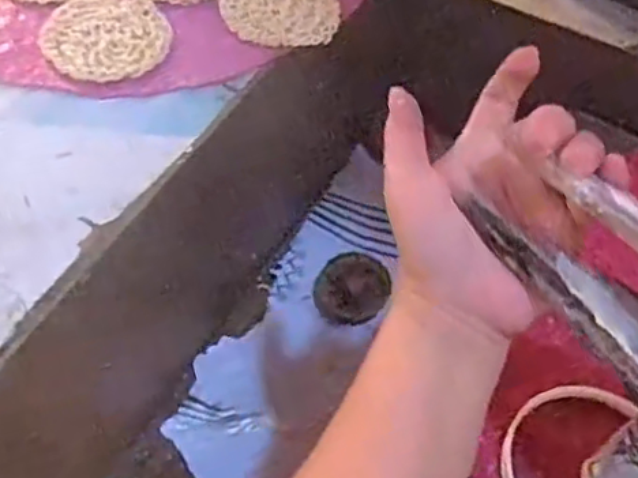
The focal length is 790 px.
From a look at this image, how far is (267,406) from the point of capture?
0.631m

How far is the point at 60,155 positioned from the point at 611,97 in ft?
1.470

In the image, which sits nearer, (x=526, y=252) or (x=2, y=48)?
(x=526, y=252)

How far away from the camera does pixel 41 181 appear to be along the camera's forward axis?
454 millimetres

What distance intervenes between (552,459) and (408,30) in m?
0.399

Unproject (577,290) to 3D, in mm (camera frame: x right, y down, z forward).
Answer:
(109, 22, 331)

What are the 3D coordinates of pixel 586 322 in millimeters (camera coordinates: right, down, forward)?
(111, 34, 325)

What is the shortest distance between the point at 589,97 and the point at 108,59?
0.401m

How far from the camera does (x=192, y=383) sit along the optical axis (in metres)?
0.638

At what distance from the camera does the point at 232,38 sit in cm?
52.2

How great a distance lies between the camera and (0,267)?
16.54 inches

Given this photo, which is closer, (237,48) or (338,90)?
(237,48)

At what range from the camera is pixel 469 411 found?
342mm

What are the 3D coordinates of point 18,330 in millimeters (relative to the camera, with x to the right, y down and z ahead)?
(-149, 45, 404)

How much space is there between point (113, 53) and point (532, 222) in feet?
0.962

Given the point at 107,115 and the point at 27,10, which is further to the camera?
the point at 27,10

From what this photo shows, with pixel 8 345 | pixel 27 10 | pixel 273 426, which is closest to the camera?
pixel 8 345

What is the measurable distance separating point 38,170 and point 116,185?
0.151ft

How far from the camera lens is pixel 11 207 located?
443mm

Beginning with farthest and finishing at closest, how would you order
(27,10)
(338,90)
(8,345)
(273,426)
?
(338,90) → (273,426) → (27,10) → (8,345)

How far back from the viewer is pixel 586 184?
1.039 feet

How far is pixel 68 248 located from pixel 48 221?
2.2 centimetres

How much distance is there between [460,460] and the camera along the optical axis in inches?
13.38
